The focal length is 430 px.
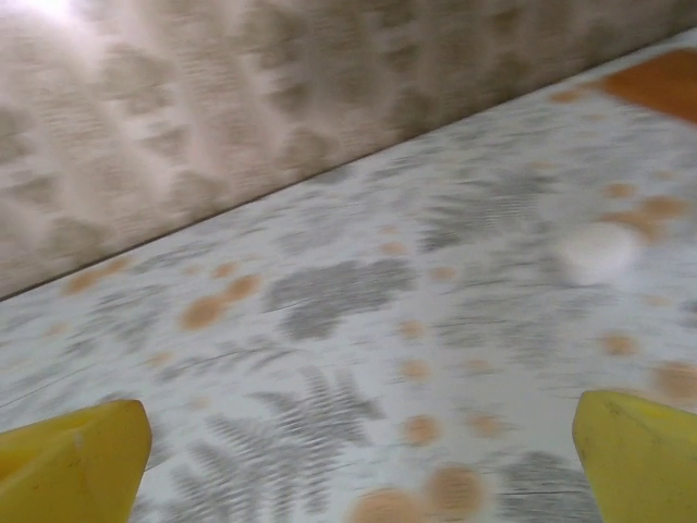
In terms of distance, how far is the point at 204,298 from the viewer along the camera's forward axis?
396 millimetres

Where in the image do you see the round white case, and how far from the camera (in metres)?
(597, 251), 0.299 metres

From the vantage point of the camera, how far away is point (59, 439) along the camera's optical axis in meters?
0.071

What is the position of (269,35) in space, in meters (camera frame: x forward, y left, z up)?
(0.436, 0.086, 0.235)

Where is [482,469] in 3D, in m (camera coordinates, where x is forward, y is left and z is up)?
(0.235, -0.073, -0.115)

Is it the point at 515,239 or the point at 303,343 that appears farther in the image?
the point at 515,239

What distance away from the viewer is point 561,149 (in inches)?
17.74

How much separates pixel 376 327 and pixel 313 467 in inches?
4.36

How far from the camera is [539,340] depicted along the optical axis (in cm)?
28.6

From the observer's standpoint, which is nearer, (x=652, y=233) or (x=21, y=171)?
(x=652, y=233)

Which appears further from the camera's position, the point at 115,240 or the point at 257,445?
the point at 115,240

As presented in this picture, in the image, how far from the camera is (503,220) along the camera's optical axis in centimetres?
38.5

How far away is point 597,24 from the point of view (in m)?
0.563

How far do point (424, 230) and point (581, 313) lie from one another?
154mm

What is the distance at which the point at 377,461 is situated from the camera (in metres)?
0.250

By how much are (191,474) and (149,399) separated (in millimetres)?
80

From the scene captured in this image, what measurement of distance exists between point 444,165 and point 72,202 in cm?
41.2

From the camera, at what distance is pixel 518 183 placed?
42.2 cm
